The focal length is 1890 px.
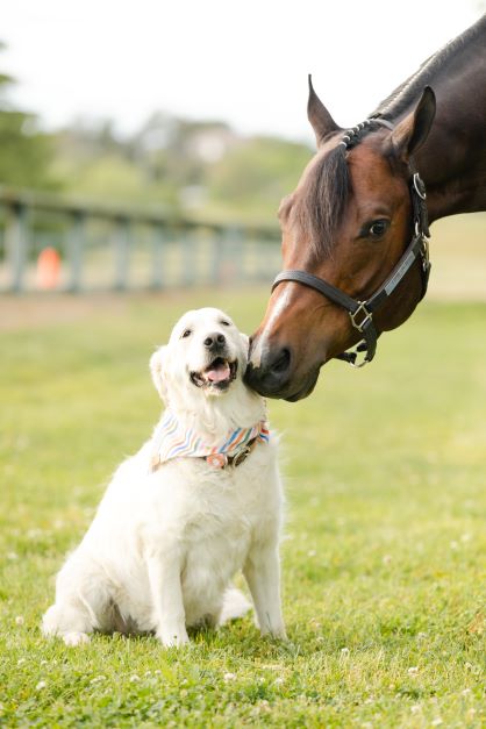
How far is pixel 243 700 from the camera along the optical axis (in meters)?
7.36

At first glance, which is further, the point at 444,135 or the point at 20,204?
the point at 20,204

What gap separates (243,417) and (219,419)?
12 centimetres

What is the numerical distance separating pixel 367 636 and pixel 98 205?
41.9m

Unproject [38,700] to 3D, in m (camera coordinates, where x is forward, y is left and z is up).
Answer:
(7.33, 0.79, -1.30)

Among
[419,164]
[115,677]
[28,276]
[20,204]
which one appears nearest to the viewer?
[115,677]

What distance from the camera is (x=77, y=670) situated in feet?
25.5

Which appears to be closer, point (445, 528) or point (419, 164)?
point (419, 164)

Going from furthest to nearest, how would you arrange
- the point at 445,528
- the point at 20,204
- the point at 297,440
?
the point at 20,204 → the point at 297,440 → the point at 445,528

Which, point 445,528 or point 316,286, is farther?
point 445,528

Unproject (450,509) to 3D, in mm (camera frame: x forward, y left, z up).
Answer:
(17125, -1880, -1317)

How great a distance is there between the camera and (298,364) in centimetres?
809

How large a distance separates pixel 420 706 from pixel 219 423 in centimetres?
214

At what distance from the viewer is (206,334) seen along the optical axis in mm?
8562

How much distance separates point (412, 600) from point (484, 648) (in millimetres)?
1907

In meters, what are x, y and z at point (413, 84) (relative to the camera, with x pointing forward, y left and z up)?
(9.43, -0.85, 1.40)

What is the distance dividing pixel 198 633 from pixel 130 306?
40.7 metres

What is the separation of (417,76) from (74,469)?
1094 centimetres

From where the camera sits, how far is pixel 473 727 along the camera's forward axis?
6883 millimetres

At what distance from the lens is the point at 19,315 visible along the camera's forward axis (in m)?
39.8

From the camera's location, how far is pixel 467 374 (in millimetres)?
42219

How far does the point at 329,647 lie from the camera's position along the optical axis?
914cm

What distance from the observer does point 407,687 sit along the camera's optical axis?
780cm
